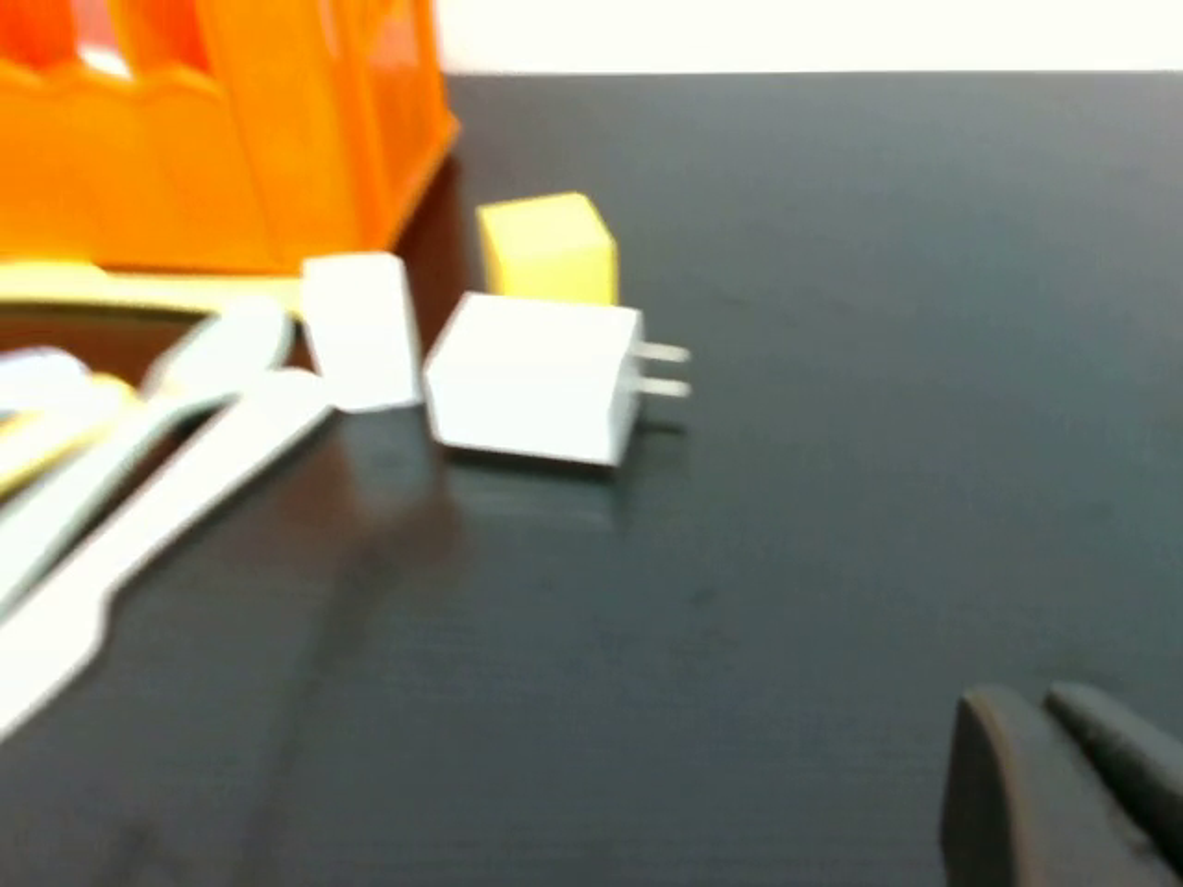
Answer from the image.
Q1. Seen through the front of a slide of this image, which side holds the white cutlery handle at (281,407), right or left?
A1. Left.

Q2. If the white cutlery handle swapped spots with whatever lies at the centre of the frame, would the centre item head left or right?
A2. Left.

